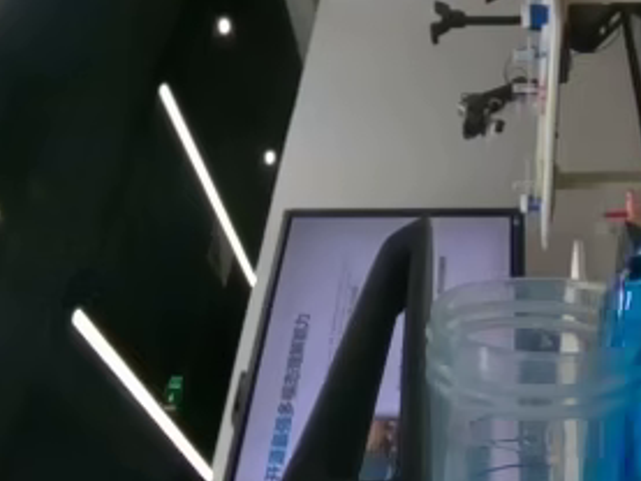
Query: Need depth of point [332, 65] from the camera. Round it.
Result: About 4.6m.
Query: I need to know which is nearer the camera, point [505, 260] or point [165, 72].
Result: Point [505, 260].
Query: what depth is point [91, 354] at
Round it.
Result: About 4.3m.
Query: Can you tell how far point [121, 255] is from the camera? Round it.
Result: About 4.6m.
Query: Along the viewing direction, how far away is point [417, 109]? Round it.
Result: About 4.3m.
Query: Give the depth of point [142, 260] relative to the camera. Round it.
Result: About 4.7m.
